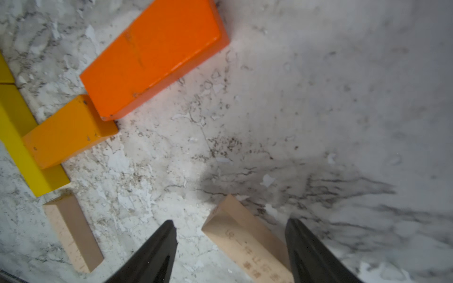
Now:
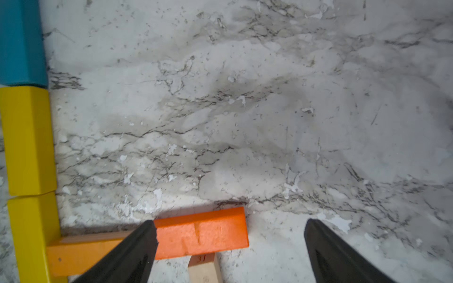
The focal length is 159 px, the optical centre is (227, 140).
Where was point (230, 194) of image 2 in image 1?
out of view
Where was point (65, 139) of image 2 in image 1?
out of view
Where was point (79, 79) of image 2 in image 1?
out of view
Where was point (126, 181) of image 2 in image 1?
[56, 36]
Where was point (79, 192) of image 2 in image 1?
[31, 77]
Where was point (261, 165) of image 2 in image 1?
out of view
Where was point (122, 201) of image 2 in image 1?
[66, 68]
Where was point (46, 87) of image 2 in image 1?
out of view
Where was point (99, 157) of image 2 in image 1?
[21, 17]
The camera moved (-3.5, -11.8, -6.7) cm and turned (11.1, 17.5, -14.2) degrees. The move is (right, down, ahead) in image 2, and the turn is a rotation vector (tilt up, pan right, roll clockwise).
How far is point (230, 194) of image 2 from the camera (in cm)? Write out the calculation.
In image 1: out of view, so can't triangulate
Depth by eye ≈ 15.2 cm
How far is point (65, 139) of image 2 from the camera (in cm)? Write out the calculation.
In image 1: out of view, so can't triangulate
Depth by eye ≈ 15.4 cm
